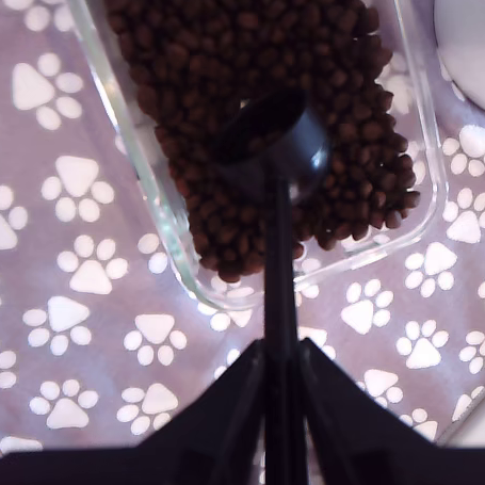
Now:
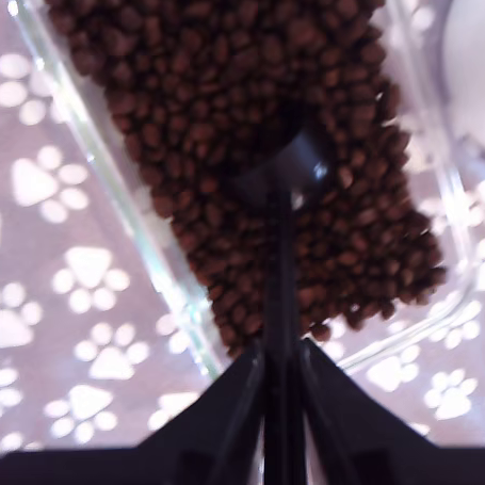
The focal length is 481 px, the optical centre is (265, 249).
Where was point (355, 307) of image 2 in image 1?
[328, 230]
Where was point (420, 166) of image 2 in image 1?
[403, 110]
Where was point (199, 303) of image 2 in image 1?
[181, 226]
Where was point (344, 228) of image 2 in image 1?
hidden
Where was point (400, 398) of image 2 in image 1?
[371, 342]
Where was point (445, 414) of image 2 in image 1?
[415, 363]
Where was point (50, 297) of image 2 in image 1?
[37, 203]
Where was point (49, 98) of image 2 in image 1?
[54, 6]
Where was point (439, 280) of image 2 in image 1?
[411, 204]
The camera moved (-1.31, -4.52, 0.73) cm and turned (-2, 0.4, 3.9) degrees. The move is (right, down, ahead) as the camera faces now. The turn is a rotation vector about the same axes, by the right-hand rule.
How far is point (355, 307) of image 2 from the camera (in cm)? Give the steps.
In image 1: (328, 230)
Lens distortion: small
Without the rotation = (328, 230) rotated by (2, -0.4, -3.9) degrees = (323, 209)
Parallax in y = 209 − 307 = -98 px
Pixels from centre = 209 − 249 = -40 px
Depth = (focal length × move down − pixels from centre × move ahead) ÷ parallax = (481 × (-4.52) − (-40) × 0.73) ÷ (-98) = (-2174.12 − (-29.2)) ÷ (-98) = -2144.92 ÷ (-98) = 21.9 cm
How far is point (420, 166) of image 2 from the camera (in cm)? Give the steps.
In image 1: (403, 110)
Lens distortion: small
Without the rotation = (403, 110) rotated by (2, -0.4, -3.9) degrees = (390, 83)
Parallax in y = 83 − 166 = -83 px
Pixels from centre = 83 − 249 = -166 px
Depth = (focal length × move down − pixels from centre × move ahead) ÷ parallax = (481 × (-4.52) − (-166) × 0.73) ÷ (-83) = (-2174.12 − (-121.18)) ÷ (-83) = -2052.94 ÷ (-83) = 24.7 cm
